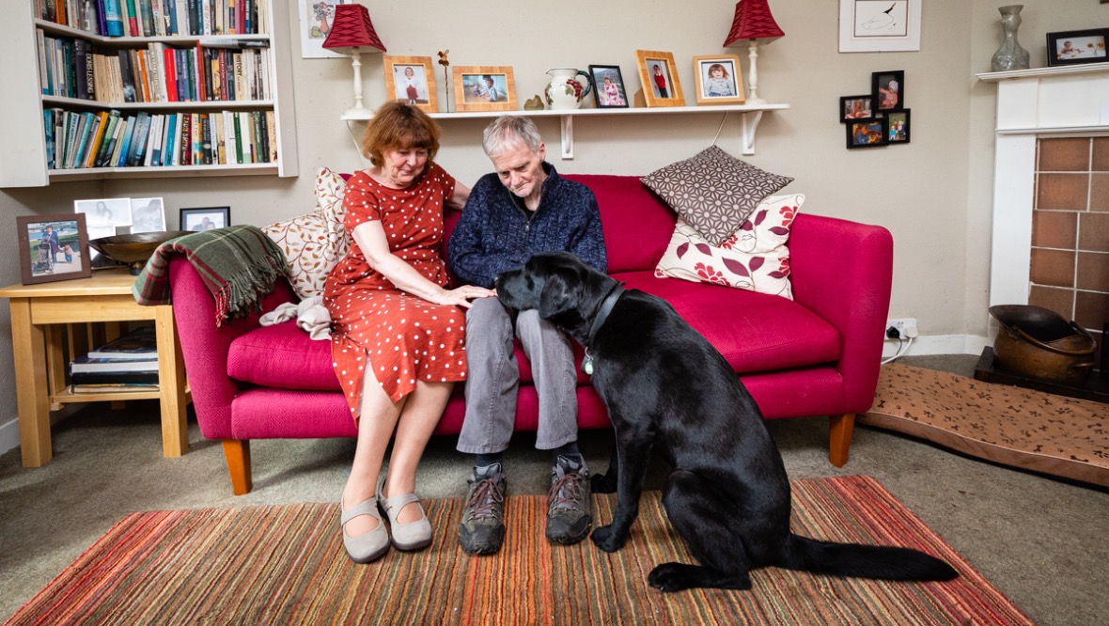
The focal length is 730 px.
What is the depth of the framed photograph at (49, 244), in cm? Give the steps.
Opposite edges: (19, 248), (89, 248)
True span ≈ 22.3 cm
Span in pixels = 89 - 19 = 70 px
Depth = focal length · true span / span in pixels = 730 · 22.3 / 70 = 232.6 cm
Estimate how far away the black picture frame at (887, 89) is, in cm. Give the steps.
Opposite edges: (887, 71), (887, 112)
True span ≈ 17.2 cm
Span in pixels = 112 - 71 = 41 px
Depth = focal length · true span / span in pixels = 730 · 17.2 / 41 = 306.2 cm
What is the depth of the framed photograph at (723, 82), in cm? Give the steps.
Opposite edges: (695, 79), (742, 79)
True span ≈ 18.6 cm
Span in pixels = 742 - 695 = 47 px
Depth = focal length · true span / span in pixels = 730 · 18.6 / 47 = 288.9 cm
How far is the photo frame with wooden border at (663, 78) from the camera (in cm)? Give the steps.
Opposite edges: (655, 51), (665, 107)
True span ≈ 22.4 cm
Span in pixels = √((665 - 655)² + (107 - 51)²) = 57 px
Depth = focal length · true span / span in pixels = 730 · 22.4 / 57 = 286.9 cm
